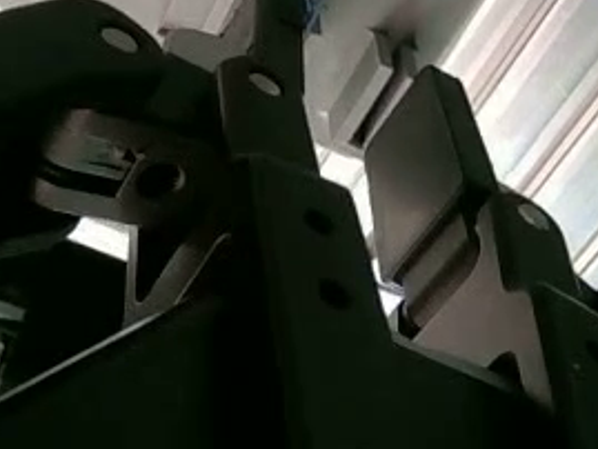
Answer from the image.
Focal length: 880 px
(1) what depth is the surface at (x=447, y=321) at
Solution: The camera is separated from the surface at (x=447, y=321) by 12.2 cm.
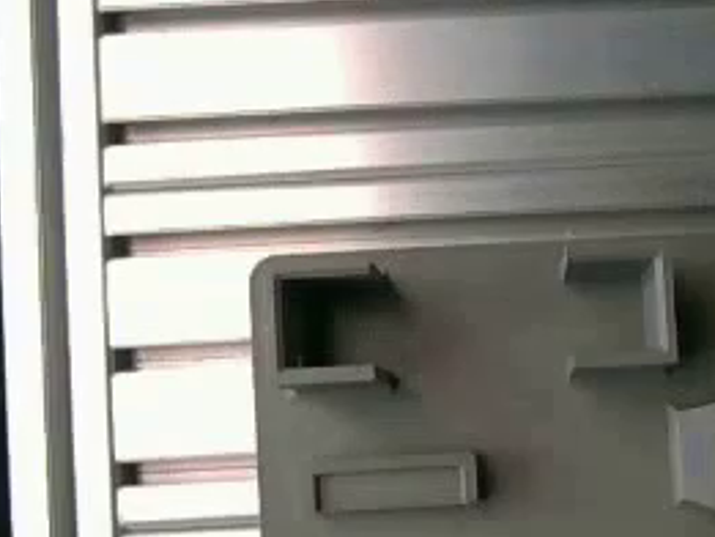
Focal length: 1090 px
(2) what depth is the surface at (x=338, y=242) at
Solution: The camera is separated from the surface at (x=338, y=242) by 39.0 cm.
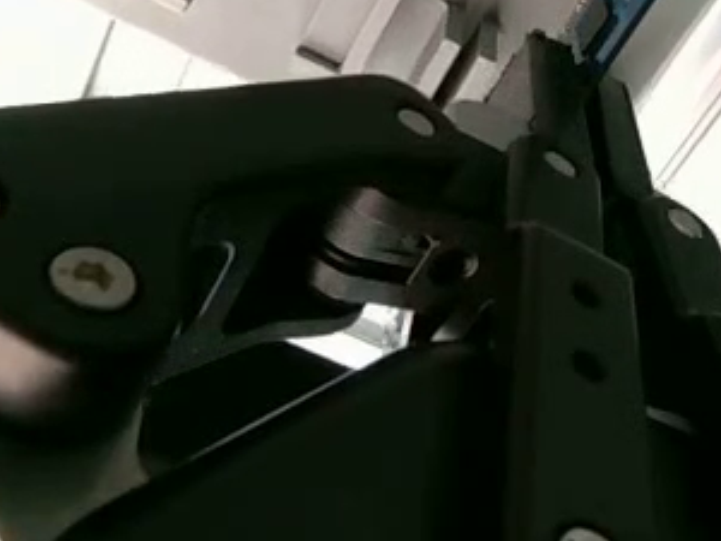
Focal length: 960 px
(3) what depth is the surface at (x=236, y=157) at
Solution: The camera is separated from the surface at (x=236, y=157) by 9.9 cm.
